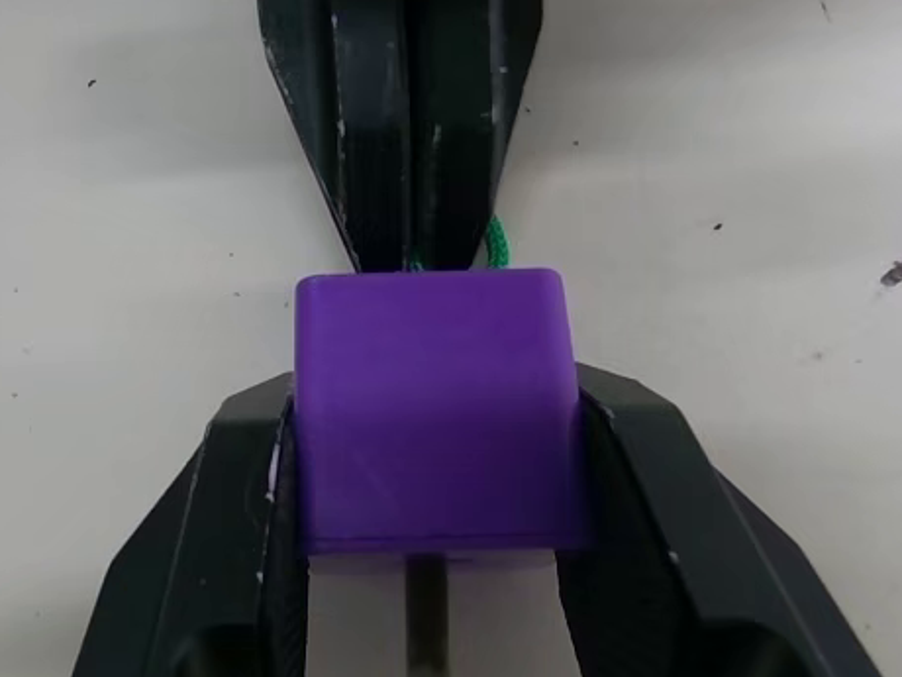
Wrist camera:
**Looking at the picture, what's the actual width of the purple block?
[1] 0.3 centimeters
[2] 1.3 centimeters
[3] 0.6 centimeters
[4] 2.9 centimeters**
4

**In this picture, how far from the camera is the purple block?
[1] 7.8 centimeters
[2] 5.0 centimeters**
1

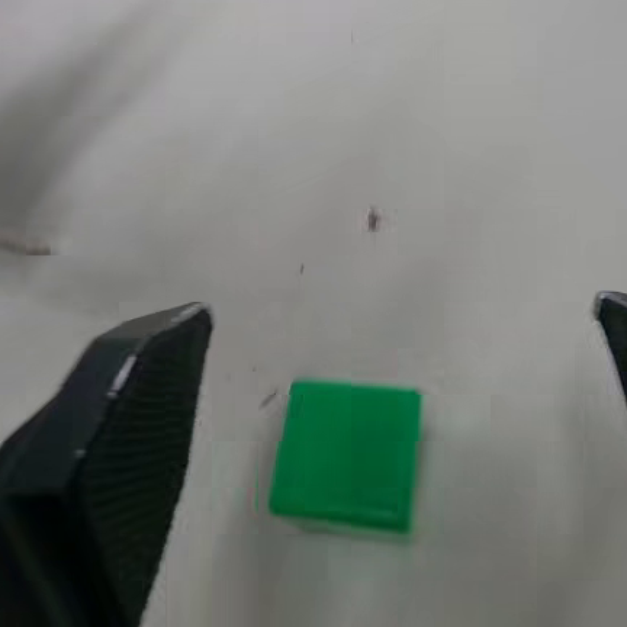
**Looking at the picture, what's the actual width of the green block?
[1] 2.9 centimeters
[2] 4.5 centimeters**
1

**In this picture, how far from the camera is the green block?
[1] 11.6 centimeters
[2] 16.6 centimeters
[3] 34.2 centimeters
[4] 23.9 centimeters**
1

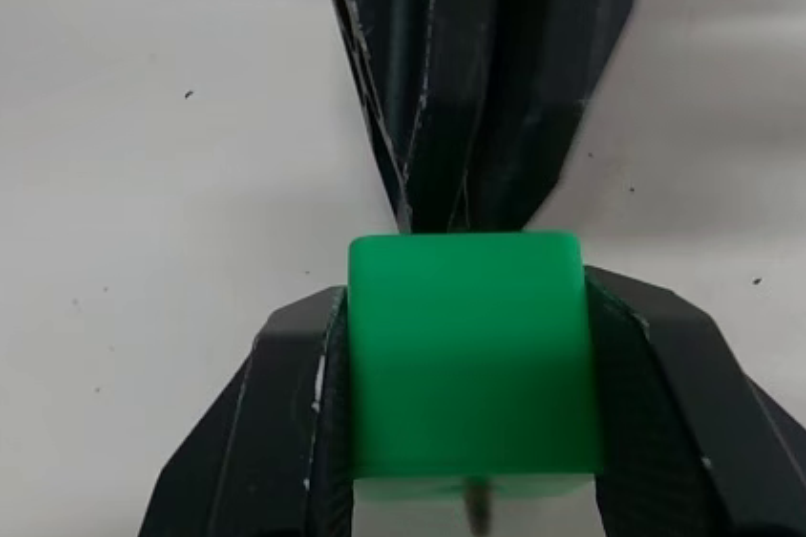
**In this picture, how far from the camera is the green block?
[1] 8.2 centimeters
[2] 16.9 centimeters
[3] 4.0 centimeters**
1

